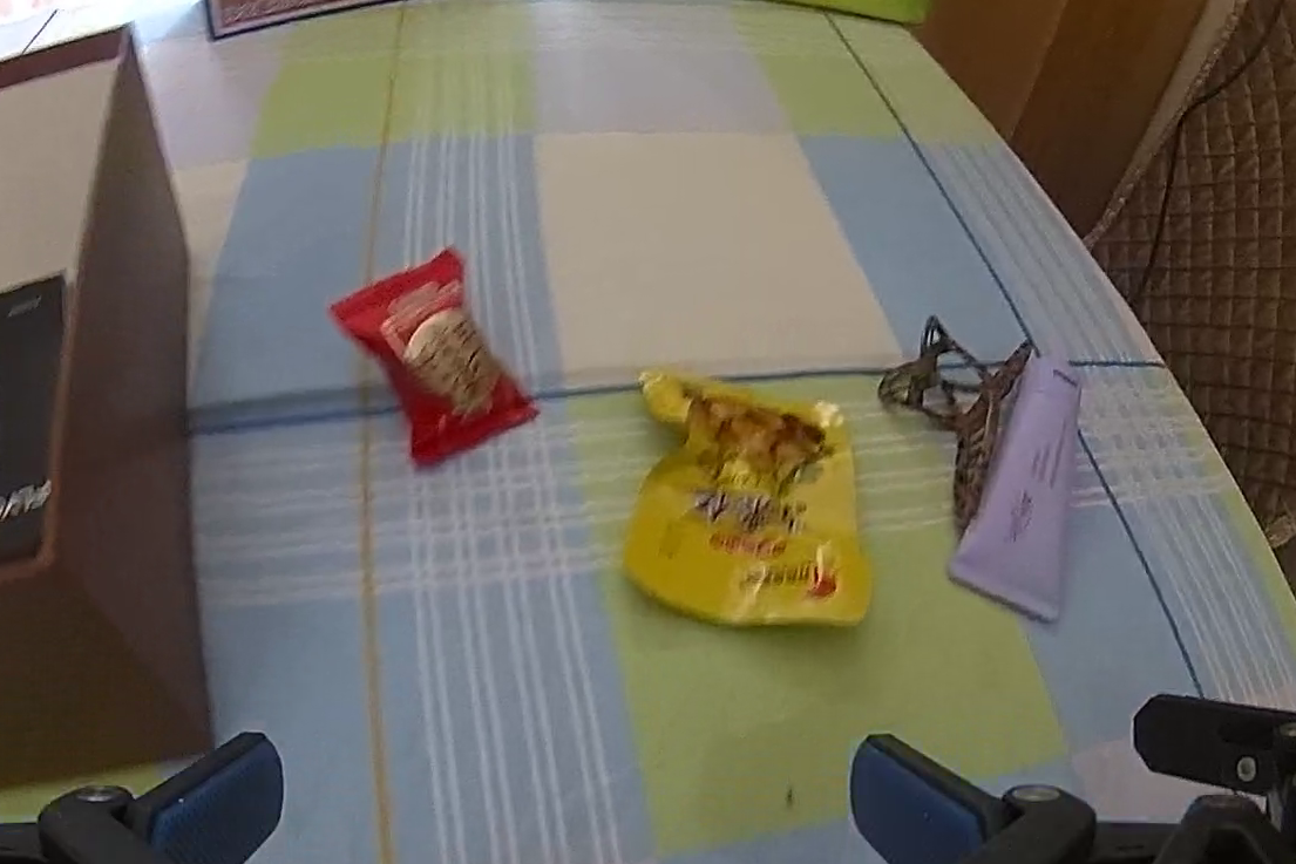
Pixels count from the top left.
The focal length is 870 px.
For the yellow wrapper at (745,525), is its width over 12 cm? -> no
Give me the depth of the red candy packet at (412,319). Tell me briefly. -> 29.1 cm, roughly.
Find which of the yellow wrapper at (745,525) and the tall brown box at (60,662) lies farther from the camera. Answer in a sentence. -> I'd go with the yellow wrapper.
